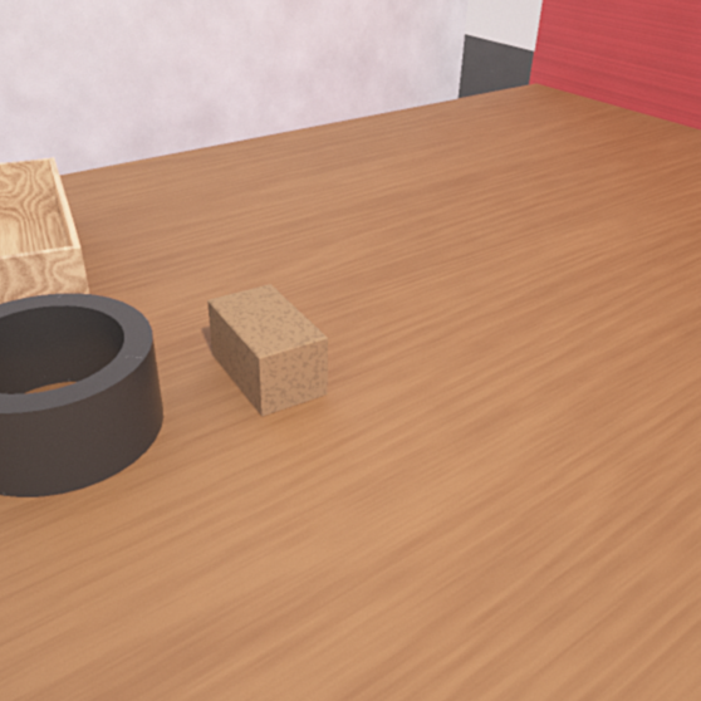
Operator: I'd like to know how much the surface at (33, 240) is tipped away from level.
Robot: 0°.
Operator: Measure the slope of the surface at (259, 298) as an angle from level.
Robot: 0°.
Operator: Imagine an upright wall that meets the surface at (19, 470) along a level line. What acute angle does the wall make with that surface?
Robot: 0°.
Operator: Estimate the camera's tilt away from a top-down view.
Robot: 57°.
